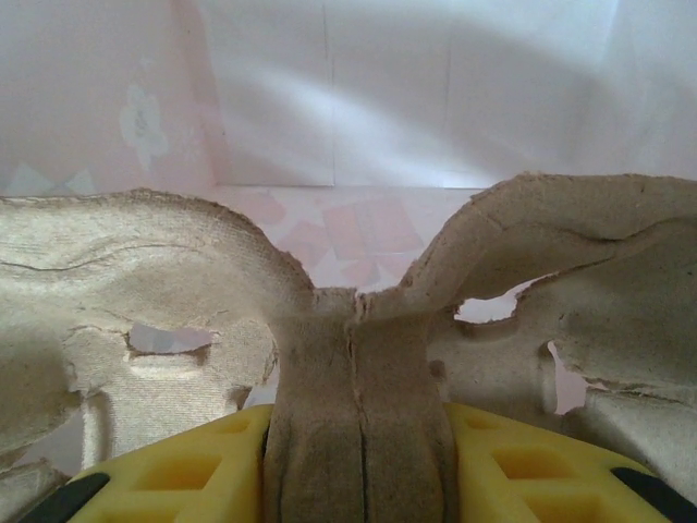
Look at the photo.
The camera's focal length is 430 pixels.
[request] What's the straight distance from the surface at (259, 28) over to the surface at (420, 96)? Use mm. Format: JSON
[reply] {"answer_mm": 102}
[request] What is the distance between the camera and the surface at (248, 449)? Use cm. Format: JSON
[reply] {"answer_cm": 7.0}
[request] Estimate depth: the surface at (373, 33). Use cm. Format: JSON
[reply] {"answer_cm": 24.3}
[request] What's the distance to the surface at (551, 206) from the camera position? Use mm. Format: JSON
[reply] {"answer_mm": 81}
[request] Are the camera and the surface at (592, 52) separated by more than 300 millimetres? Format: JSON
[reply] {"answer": false}
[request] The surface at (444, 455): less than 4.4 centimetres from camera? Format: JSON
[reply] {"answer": false}
